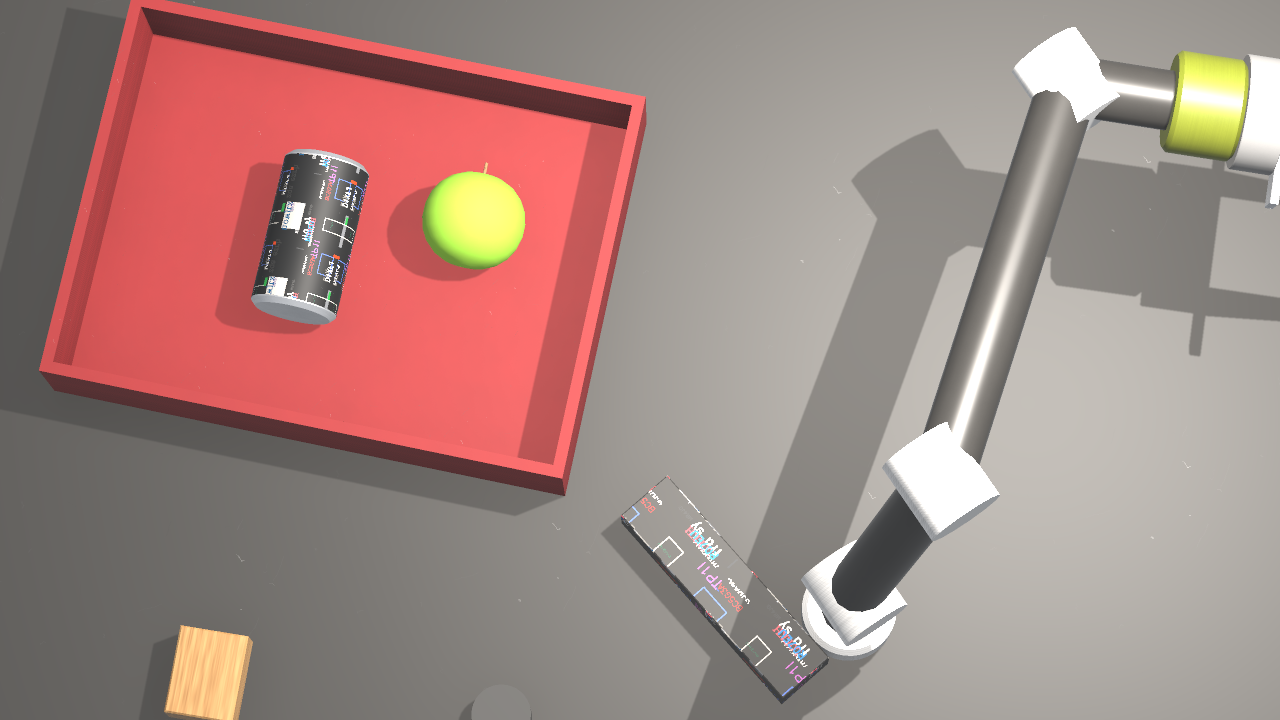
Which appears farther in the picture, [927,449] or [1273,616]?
[1273,616]

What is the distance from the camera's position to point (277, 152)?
3023mm

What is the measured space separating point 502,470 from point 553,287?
0.166m

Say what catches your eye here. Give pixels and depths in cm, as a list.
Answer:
- box (724, 589): 291.4 cm
- can (310, 236): 294.1 cm

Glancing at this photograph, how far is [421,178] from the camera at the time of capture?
301.7 centimetres

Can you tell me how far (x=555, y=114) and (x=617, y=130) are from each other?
1.96 inches

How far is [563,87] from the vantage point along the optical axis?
9.700 feet

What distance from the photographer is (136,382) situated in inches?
114.66

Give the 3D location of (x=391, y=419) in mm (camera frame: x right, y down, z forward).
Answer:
(-190, 45, 2978)

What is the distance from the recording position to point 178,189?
301.7 cm

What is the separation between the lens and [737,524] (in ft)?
9.716

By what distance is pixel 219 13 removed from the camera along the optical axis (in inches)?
116.99

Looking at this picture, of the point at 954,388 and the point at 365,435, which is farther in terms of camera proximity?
the point at 365,435

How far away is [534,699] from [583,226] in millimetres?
367

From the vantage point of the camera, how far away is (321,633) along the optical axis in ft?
9.669

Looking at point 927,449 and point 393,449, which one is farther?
point 393,449

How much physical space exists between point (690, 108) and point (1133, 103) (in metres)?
0.482

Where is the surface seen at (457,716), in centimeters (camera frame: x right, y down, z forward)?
(-13.7, 26.8, 293.3)
